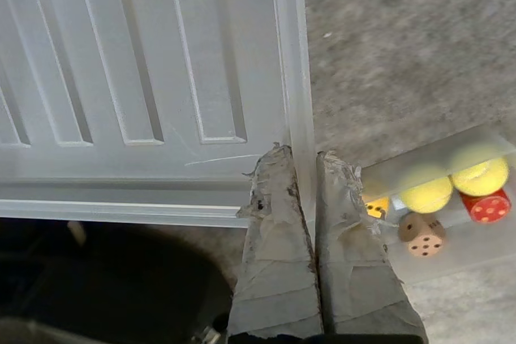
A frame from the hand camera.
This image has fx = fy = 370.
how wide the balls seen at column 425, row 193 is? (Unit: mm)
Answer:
approx. 62 millimetres
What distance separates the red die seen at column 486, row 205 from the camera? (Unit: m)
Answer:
approx. 0.473 metres
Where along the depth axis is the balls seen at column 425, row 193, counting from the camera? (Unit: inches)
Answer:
approx. 18.1 inches
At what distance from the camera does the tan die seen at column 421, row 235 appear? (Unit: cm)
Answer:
approx. 51.6 centimetres
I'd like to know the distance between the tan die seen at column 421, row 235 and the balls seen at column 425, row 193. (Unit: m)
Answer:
approx. 0.084 metres
